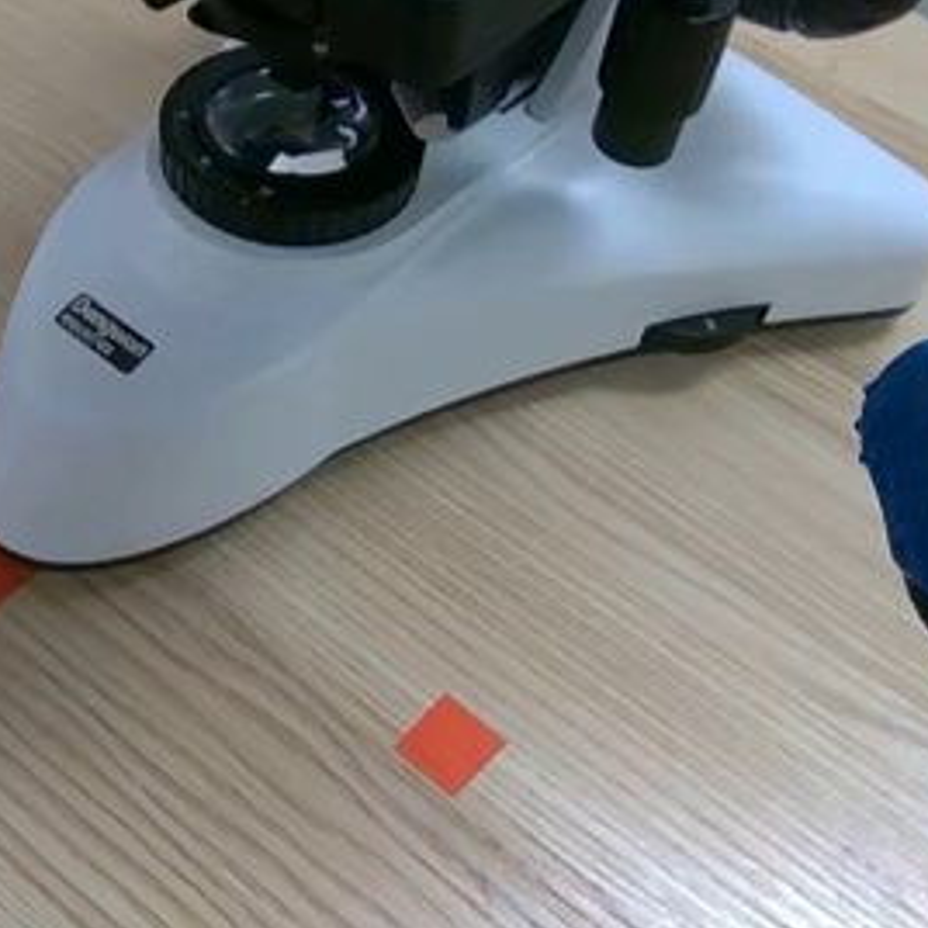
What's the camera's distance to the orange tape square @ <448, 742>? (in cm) 32.4 cm
